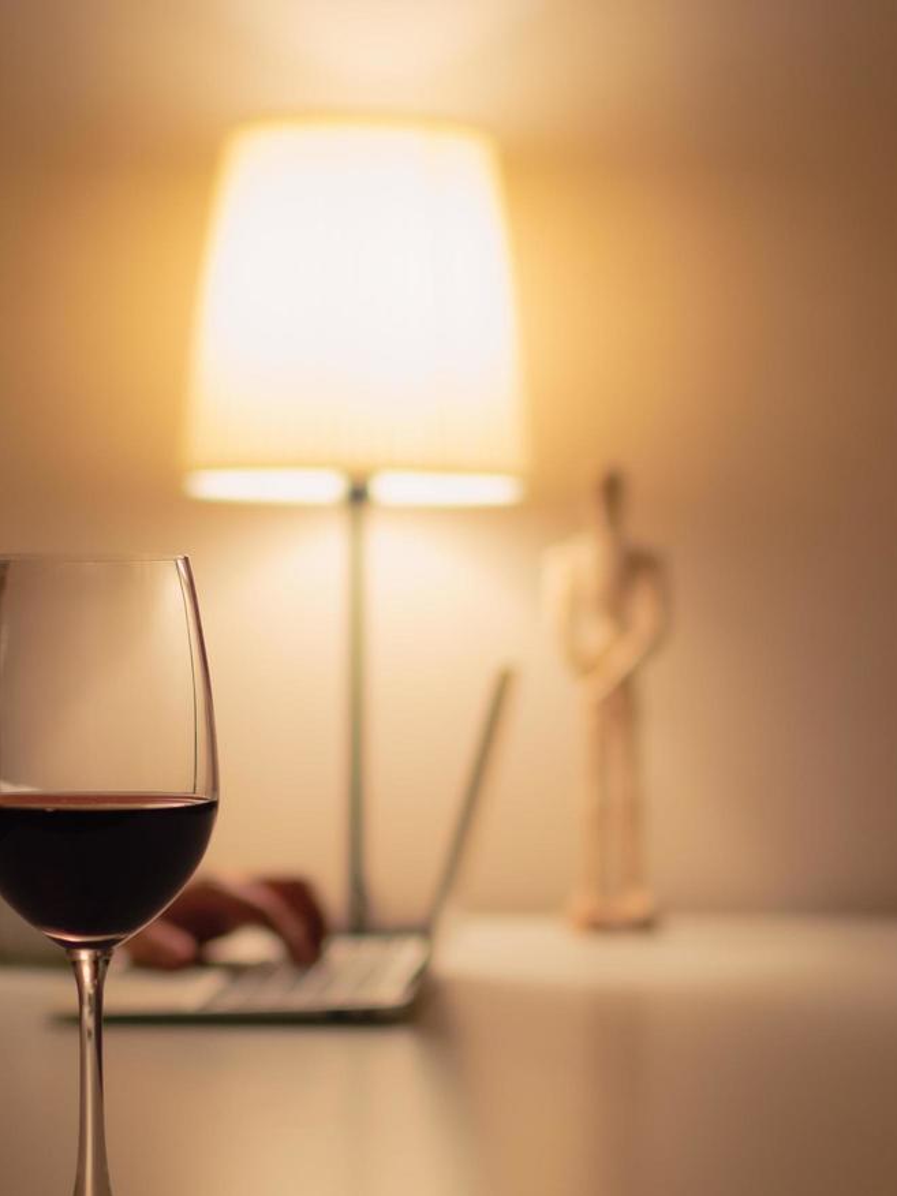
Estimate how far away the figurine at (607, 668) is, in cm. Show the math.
Opposite edges: (613, 467), (613, 932)
True span: about 38.1 cm
Span in pixels = 932 - 467 = 465 px
Focal length: about 1990 px
Depth = focal length * true span / span in pixels = 1990 * 38.1 / 465 = 163.1 cm
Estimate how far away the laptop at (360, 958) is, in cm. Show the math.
Opposite edges: (105, 1019), (512, 693)
True span: about 33.3 cm
Span in pixels = sqrt((512 - 105)^2 + (1019 - 693)^2) = 521 px
Depth = focal length * true span / span in pixels = 1990 * 33.3 / 521 = 127.2 cm
